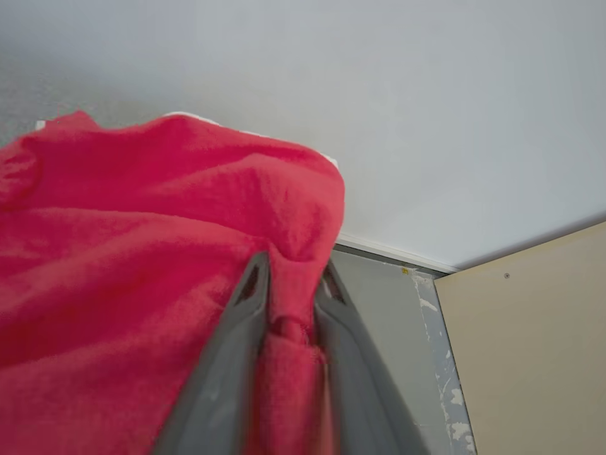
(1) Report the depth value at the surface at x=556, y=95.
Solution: The surface at x=556, y=95 is at a depth of 37.3 cm.
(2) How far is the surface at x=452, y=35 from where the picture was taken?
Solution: From where the picture was taken, the surface at x=452, y=35 is about 32.1 cm away.
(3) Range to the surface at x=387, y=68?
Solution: The surface at x=387, y=68 lies at roughly 35.4 cm from the camera.
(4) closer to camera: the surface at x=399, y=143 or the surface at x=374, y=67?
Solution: Out of the surface at x=399, y=143 and the surface at x=374, y=67, closest to the camera is the surface at x=374, y=67.
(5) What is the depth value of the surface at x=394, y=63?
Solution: The depth of the surface at x=394, y=63 is 34.9 cm.
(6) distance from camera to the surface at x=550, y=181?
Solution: The image puts the surface at x=550, y=181 at a depth of 49.0 cm.
